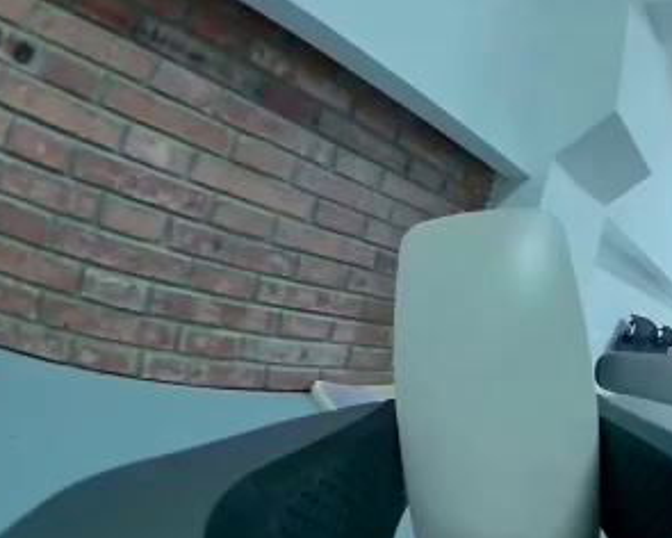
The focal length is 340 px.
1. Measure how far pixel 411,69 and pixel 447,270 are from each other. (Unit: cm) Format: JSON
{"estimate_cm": 63}
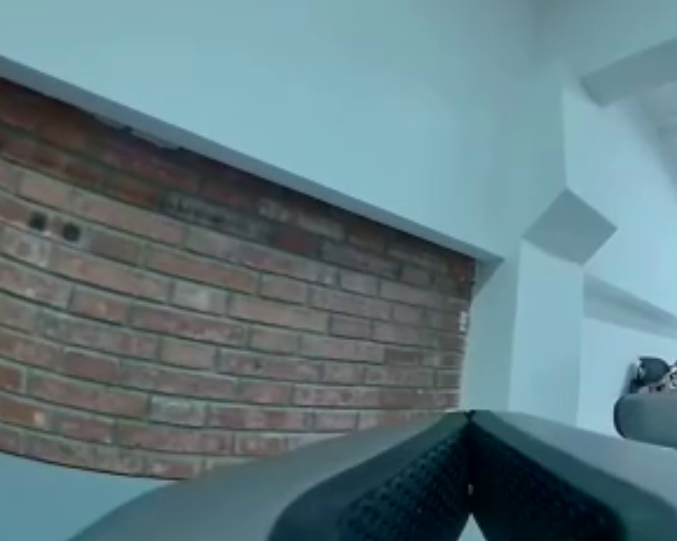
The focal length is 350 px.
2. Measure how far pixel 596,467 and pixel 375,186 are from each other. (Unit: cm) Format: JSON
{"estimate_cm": 79}
